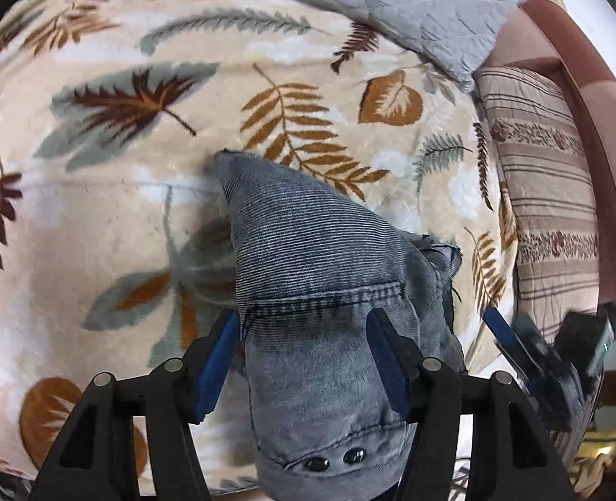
Tell me how far it is between the leaf-patterned blanket at (124, 205) and the grey-blue jeans at (316, 265). (in inches) -> The distance is about 5.6 inches.
Tell me how far it is between the spot at (361, 123) and the spot at (485, 82). (in inches) -> The distance is about 19.8 inches.
Tell me how far it is between the spot at (364, 99) and the spot at (101, 201). (in inches) -> The distance is about 12.0 inches.
Tell me how far it is between the spot at (238, 220) and the spot at (479, 306). (in inches) -> The distance is about 14.9 inches.
nearer the camera? the grey-blue jeans at (316, 265) or the leaf-patterned blanket at (124, 205) -> The grey-blue jeans.
How far does the spot at (408, 216) lie from the point of view of this shot, in inches? -> Roughly 10.3 inches.
The spot at (364, 99) is it farther from camera than the spot at (238, 220)? -> yes
Range to the spot at (361, 123), in inches? -> Maybe 10.9 inches.
